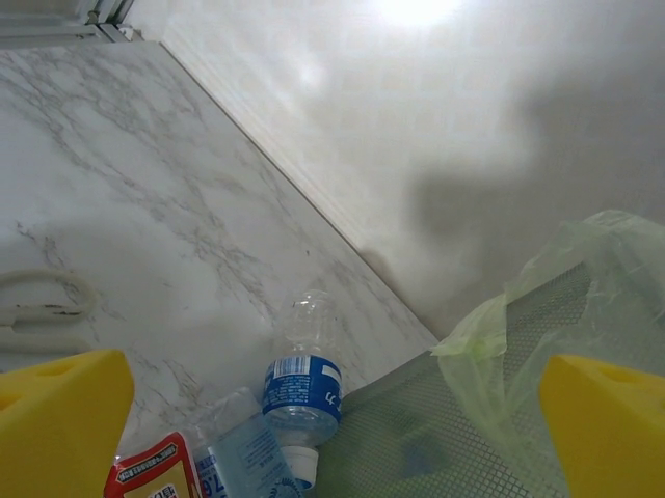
Question: How much lateral travel brings the tool tip in line with the blue-labelled bottle at (303, 379)?
Answer: 2.5 cm to the left

Question: To grab the red packet at (160, 472), do I steer left or right?
Answer: Left

Question: Forward distance along the gripper's axis, fingertips to the blue-labelled bottle at (303, 379)?
Answer: Approximately 15.3 cm

